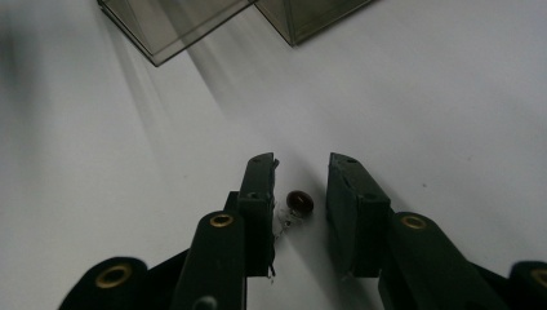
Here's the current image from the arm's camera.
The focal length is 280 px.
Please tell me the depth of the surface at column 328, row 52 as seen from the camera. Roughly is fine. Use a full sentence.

The camera's distance to the surface at column 328, row 52 comes out to 15 cm.

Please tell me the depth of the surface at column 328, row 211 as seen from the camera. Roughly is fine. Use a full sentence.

The camera's distance to the surface at column 328, row 211 comes out to 12 cm.

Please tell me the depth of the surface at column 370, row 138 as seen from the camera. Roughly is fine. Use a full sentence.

The camera's distance to the surface at column 370, row 138 comes out to 13 cm.

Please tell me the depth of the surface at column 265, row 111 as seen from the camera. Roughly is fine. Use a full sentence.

The camera's distance to the surface at column 265, row 111 comes out to 14 cm.

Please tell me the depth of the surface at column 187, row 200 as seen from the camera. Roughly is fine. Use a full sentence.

The camera's distance to the surface at column 187, row 200 comes out to 13 cm.

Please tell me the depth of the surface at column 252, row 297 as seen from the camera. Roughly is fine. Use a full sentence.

The camera's distance to the surface at column 252, row 297 comes out to 11 cm.

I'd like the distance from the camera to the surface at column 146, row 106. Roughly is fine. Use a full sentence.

The z-distance from the camera to the surface at column 146, row 106 is 16 cm.

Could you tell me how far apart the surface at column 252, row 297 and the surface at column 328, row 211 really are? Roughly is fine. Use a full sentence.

The 3D distance between the surface at column 252, row 297 and the surface at column 328, row 211 comes to 5 cm.

